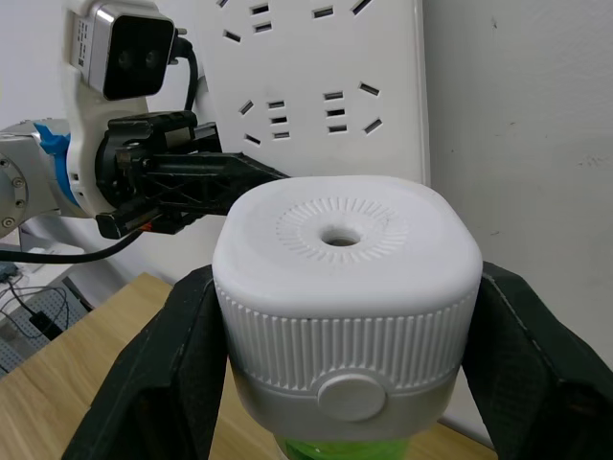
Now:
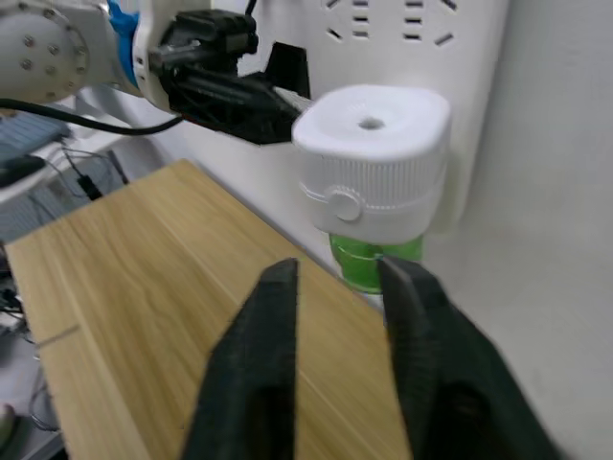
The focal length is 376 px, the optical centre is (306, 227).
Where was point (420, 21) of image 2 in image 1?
[344, 111]
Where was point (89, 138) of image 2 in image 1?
[39, 272]
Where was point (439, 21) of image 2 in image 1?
[363, 108]
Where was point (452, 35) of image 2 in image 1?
[380, 120]
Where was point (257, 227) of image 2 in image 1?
hidden
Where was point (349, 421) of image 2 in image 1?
out of view
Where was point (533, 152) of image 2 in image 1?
[483, 206]
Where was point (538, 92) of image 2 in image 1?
[471, 152]
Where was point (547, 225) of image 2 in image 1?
[519, 270]
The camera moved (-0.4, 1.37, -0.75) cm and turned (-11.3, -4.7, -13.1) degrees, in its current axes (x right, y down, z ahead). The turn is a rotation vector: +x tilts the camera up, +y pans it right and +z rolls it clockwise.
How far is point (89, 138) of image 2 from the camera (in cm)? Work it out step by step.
Match in image 1: (39, 272)
Lens distortion: small
With the camera's turn undone = (39, 272) rotated by (11.3, 4.7, 13.1) degrees = (85, 142)
Disparity in x = 85 - 89 = -4 px, too small to triangulate
Estimated depth: about 86.1 cm
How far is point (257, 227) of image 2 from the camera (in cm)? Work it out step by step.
Match in image 1: hidden, so can't triangulate
Estimated depth: about 49.8 cm
